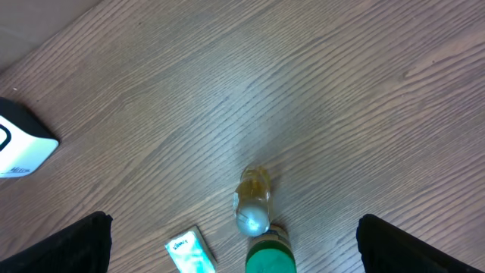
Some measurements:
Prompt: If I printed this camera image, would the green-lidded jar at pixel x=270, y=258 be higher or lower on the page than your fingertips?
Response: Lower

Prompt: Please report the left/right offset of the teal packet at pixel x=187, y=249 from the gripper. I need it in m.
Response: Left by 0.083 m

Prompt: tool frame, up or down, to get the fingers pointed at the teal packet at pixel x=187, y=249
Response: Down

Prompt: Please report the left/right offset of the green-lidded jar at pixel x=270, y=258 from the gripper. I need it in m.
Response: Right by 0.036 m

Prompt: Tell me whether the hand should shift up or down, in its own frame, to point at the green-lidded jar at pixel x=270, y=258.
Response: Down

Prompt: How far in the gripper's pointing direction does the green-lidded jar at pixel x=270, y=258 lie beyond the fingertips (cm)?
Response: 14.4 cm

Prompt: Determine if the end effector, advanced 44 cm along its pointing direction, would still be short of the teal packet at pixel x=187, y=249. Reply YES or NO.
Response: NO

